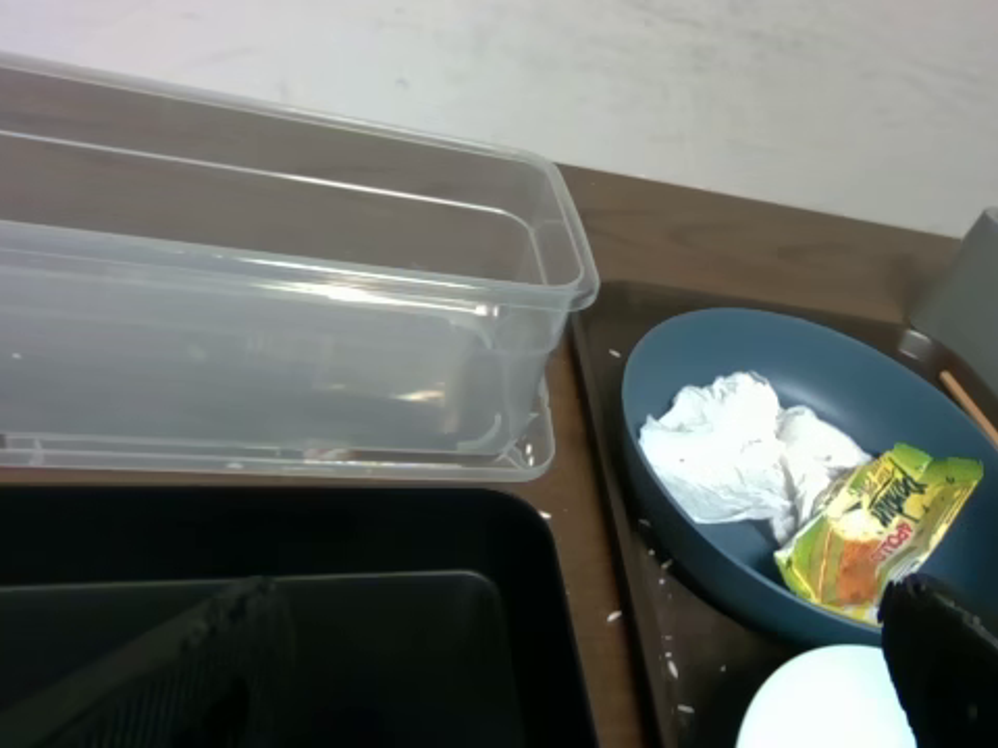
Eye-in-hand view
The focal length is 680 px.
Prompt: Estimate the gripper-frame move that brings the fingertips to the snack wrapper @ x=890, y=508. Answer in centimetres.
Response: Right 14.9 cm / down 12.8 cm / forward 19.4 cm.

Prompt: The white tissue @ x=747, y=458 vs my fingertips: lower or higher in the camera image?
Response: Higher.

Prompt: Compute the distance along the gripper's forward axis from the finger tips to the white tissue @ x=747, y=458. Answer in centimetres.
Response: 20.4 cm.

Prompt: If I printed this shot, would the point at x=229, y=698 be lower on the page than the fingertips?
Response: Yes.

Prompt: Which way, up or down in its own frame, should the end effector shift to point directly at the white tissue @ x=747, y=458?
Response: Down.

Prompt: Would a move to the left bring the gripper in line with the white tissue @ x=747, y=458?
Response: No.

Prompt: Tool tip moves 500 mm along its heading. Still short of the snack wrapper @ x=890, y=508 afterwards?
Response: No.

